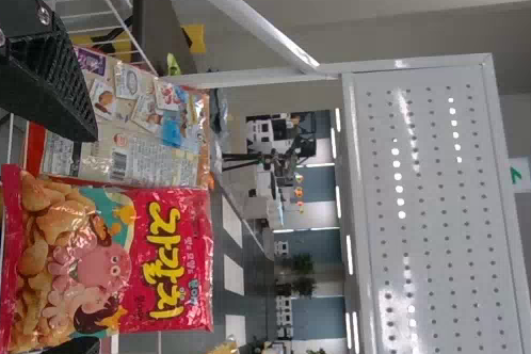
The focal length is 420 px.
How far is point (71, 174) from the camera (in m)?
0.440
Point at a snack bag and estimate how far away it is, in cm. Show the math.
Position in the image: (101, 261)
Opposite edges: (5, 260), (212, 266)
Apparent size = sqrt((212 - 5)^2 + (266 - 260)^2) = 207 px
Real size ≈ 21.8 cm
Depth = focal length * real size / apparent size = 420 * 21.8 / 207 = 44.2 cm
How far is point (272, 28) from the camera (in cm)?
46.6
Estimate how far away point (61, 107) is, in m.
0.125
